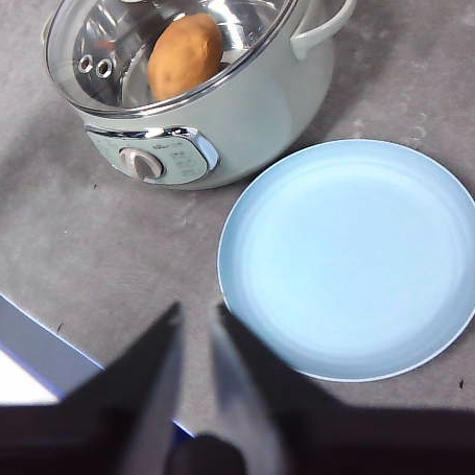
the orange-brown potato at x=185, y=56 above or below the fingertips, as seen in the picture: above
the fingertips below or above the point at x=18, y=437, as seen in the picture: above
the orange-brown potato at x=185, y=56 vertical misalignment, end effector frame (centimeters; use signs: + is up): 5.9
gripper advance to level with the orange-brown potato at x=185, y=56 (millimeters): 324
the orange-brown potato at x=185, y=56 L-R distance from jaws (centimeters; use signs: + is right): -1.1
